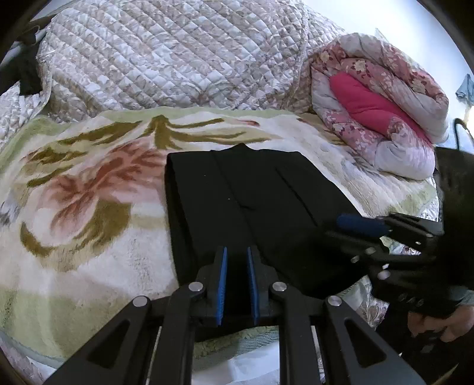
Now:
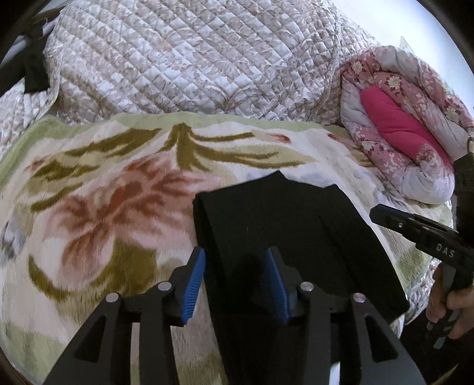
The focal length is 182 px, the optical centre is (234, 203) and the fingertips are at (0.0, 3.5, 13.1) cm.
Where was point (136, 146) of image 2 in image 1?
[119, 136]
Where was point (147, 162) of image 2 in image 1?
[129, 144]
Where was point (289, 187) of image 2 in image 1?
[250, 154]
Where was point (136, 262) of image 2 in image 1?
[113, 214]
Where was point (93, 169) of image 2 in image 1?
[82, 154]
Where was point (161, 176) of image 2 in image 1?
[139, 153]
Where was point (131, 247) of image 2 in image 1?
[111, 202]
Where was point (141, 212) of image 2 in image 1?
[121, 178]
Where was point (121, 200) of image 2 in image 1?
[105, 172]
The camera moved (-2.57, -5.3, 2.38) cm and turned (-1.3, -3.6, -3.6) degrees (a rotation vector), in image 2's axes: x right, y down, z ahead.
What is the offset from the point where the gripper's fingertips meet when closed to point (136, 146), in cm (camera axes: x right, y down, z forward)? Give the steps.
In image 1: (119, 136)
Lens distortion: too large to triangulate
Depth by eye ~ 27.1 cm
Right of the camera ~ -16.9 cm
Down from the camera ~ -9.8 cm
Offset = (right, down, depth) - fingertips = (-16.9, -9.8, 27.1) - (0.0, 3.5, 13.1) = (-16.9, -13.3, 14.0) cm
Between the fingers? no
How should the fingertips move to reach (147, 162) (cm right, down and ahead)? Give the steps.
In image 1: (129, 144)
Lens distortion: too large to triangulate
Depth by eye ~ 23.4 cm
Right of the camera ~ -12.4 cm
Down from the camera ~ -5.8 cm
Offset = (right, down, depth) - fingertips = (-12.4, -5.8, 23.4) - (0.0, 3.5, 13.1) = (-12.4, -9.3, 10.3) cm
Between the fingers? no
